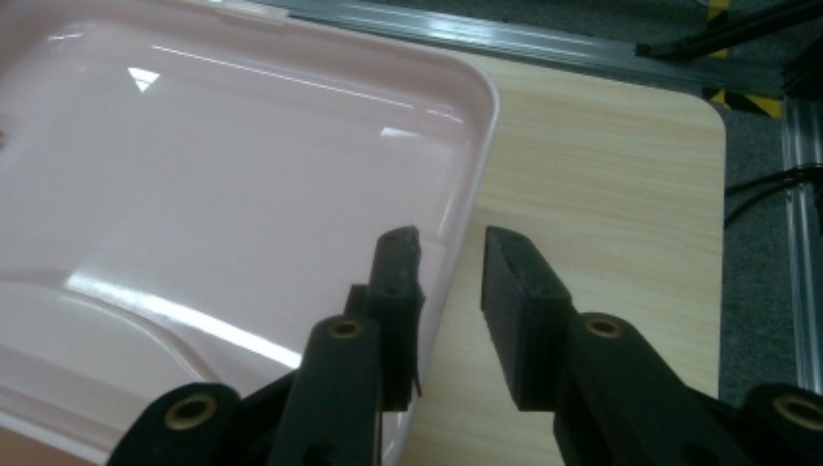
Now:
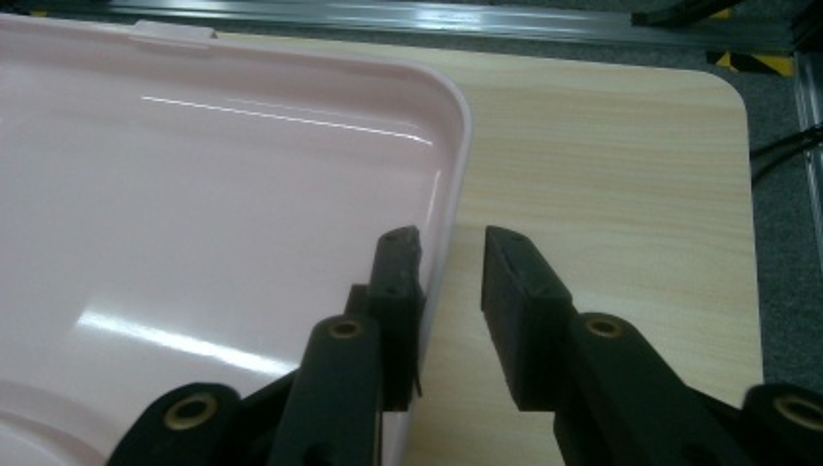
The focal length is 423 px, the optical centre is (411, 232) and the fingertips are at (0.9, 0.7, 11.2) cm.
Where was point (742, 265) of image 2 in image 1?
[710, 261]
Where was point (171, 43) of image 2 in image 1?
[252, 18]
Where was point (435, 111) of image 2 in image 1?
[470, 97]
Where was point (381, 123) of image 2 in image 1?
[420, 102]
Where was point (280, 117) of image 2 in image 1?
[331, 88]
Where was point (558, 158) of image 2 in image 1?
[558, 156]
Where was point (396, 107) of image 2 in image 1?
[436, 90]
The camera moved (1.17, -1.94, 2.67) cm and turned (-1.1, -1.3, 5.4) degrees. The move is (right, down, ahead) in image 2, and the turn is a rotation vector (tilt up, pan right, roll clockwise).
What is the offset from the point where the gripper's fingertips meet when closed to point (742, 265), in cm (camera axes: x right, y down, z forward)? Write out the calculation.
Match in image 1: (710, 261)
Lens distortion: small
Without the rotation = (710, 261) rotated by (1.1, 1.3, -5.4) degrees = (726, 224)
Parallax in y = 224 − 265 = -41 px
Pixels from centre = 224 − 232 = -8 px
Depth = (focal length × move down − pixels from centre × move ahead) / parallax = (423 × (-1.94) − (-8) × 2.67) / (-41) = (-820.62 − (-21.36)) / (-41) = -799.26 / (-41) = 19.5 cm
Right of the camera ≈ 15.5 cm
Down from the camera ≈ 1.5 cm
Offset = (right, down, depth) − fingertips = (15.5, 1.5, 19.5) − (0.9, 0.7, 11.2) = (14.6, 0.8, 8.3) cm
Between the fingers? no
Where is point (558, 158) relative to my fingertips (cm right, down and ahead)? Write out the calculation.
Match in image 1: (558, 156)
Lens distortion: small
Without the rotation = (558, 156) rotated by (1.1, 1.3, -5.4) degrees = (561, 133)
Parallax in y = 133 − 158 = -25 px
Pixels from centre = 133 − 232 = -99 px
Depth = (focal length × move down − pixels from centre × move ahead) / parallax = (423 × (-1.94) − (-99) × 2.67) / (-25) = (-820.62 − (-264.33)) / (-25) = -556.29 / (-25) = 22.3 cm
Right of the camera = (x − centre x) × depth / focal length = (558 − 411) × 22.3 / 423 = 7.7 cm
Down from the camera = (y − centre y) × depth / focal length = (158 − 232) × 22.3 / 423 = -3.9 cm
Offset = (right, down, depth) − fingertips = (7.7, -3.9, 22.3) − (0.9, 0.7, 11.2) = (6.8, -4.6, 11.1) cm
Between the fingers? no
